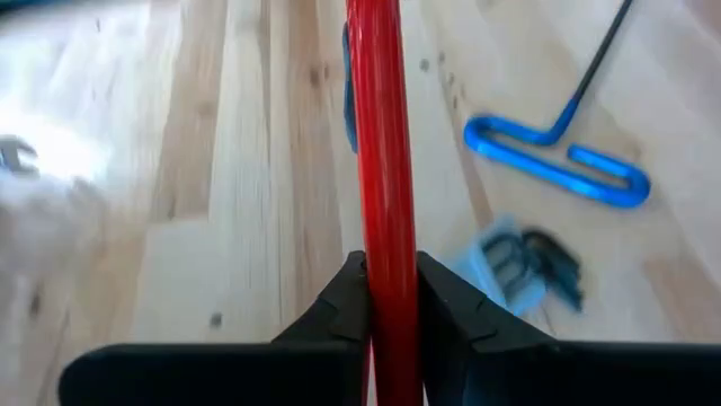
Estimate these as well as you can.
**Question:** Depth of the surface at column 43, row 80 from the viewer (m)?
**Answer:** 0.349 m.

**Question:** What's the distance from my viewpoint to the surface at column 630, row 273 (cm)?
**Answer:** 18.0 cm.

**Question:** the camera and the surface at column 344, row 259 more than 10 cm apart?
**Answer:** Yes.

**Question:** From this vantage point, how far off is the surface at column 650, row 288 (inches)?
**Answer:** 6.9 in.

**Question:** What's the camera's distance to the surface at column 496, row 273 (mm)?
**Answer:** 180 mm.

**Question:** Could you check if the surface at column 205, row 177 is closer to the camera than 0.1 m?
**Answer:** No.

